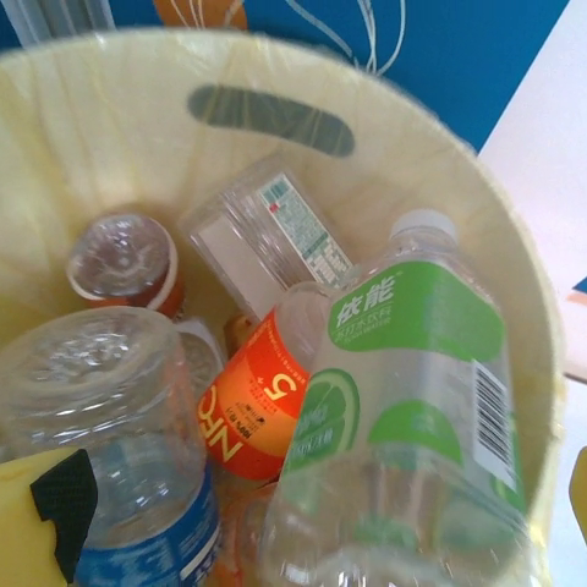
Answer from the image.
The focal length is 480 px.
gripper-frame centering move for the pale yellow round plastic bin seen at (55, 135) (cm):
12.4 to the left; 4.3 up
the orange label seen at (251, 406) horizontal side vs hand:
left
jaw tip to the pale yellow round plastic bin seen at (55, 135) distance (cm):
20.3
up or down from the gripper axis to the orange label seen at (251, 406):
down
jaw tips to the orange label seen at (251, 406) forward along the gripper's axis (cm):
9.4
